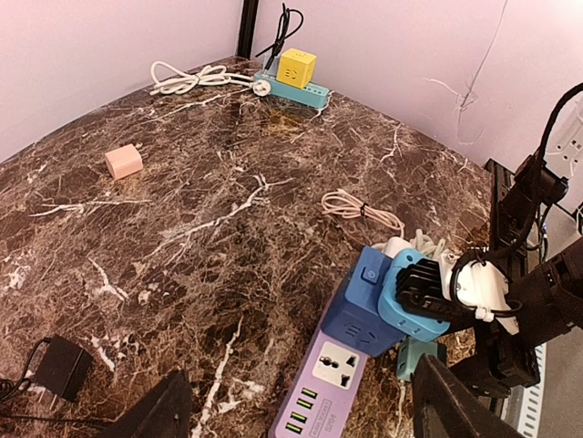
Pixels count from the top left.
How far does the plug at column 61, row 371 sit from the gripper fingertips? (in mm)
217mm

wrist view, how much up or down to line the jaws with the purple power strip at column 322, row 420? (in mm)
down by 134mm

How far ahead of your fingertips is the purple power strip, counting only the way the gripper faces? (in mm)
62mm

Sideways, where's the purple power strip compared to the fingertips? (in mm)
right by 27mm

